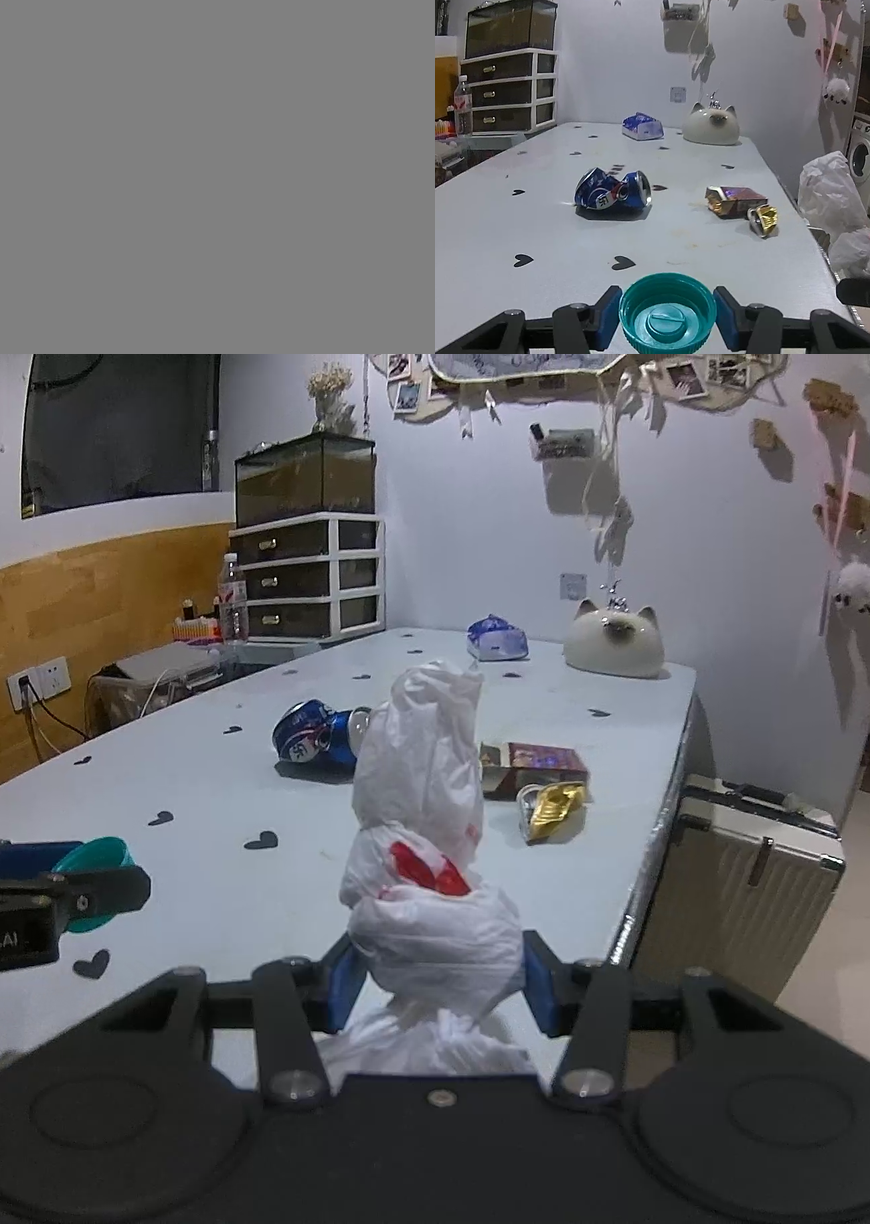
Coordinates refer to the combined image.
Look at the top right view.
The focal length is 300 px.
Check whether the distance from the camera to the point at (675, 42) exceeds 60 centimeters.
Yes.

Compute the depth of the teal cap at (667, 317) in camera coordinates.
12.3 centimeters.

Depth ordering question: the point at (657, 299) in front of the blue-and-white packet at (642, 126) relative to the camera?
Yes.

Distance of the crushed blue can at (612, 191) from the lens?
40.9 centimeters.

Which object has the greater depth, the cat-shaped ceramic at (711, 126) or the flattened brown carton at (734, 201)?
The cat-shaped ceramic.

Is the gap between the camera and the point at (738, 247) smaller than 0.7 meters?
Yes.

